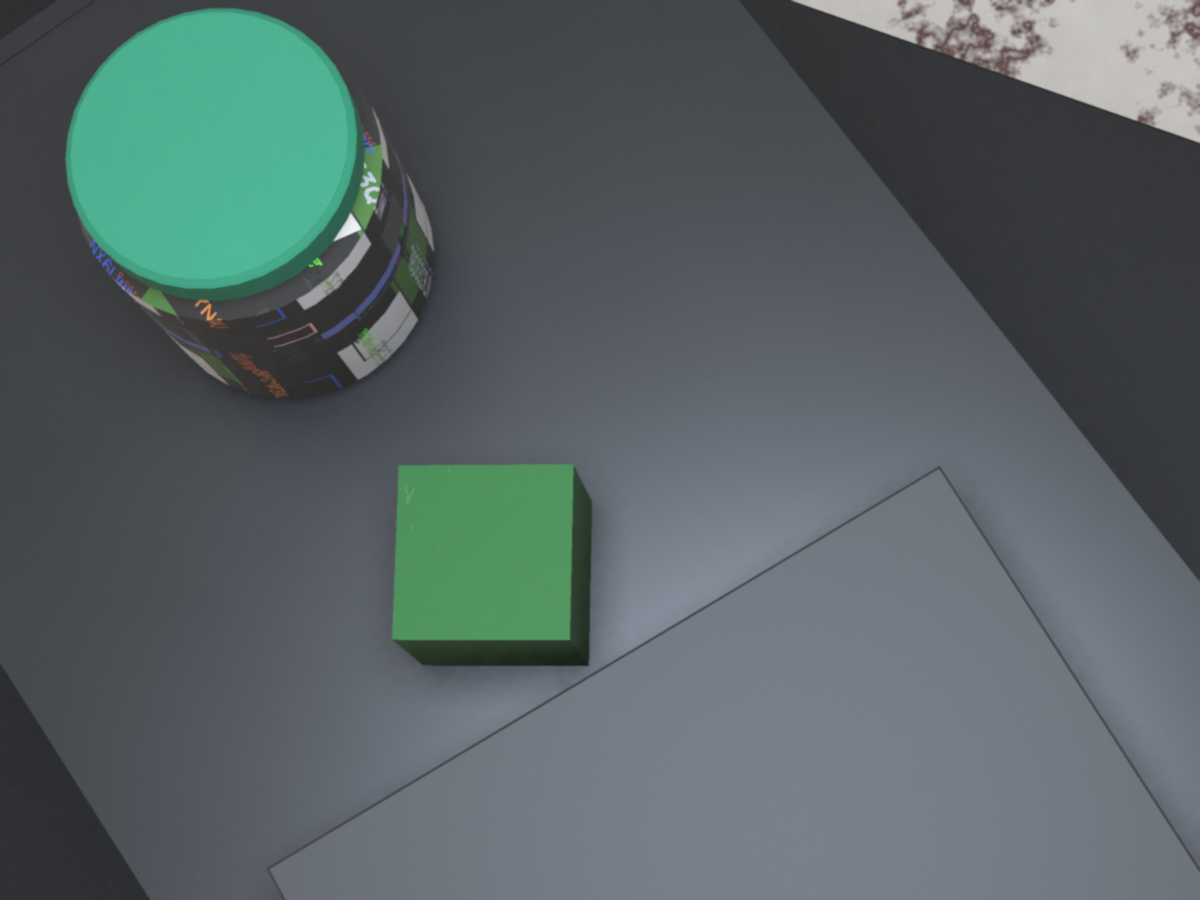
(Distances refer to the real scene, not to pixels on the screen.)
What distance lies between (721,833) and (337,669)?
135 millimetres

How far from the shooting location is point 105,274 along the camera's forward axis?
2.529 ft

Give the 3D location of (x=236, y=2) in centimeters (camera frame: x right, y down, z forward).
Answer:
(-11.7, -14.4, 78.8)

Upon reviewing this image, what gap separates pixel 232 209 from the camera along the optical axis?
65.2cm

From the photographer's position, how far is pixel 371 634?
0.735m

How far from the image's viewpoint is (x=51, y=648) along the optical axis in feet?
2.442

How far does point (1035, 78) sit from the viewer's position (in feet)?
6.154

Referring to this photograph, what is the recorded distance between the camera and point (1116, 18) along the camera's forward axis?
188.0 centimetres

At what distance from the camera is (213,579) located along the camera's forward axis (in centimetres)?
74.4

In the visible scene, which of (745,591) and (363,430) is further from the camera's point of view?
(363,430)

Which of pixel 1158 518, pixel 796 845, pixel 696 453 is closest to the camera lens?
pixel 796 845

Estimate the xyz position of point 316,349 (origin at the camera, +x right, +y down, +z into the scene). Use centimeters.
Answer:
(-8.2, -2.9, 70.7)

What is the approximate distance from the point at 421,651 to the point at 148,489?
11.1 centimetres

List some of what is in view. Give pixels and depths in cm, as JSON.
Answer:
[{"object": "cube", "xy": [493, 565], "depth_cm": 68.5}]

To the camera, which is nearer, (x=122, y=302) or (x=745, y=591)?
(x=745, y=591)

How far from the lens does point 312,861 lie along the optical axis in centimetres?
67.9

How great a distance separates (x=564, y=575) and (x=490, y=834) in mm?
74

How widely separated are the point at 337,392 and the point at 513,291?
63 millimetres
